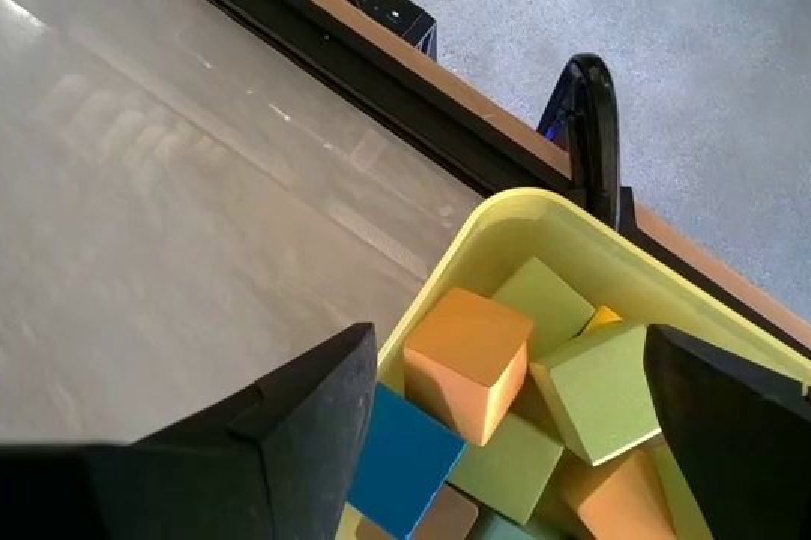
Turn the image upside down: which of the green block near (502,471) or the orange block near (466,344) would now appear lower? the orange block
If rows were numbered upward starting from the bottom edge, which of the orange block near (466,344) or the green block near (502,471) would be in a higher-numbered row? the orange block
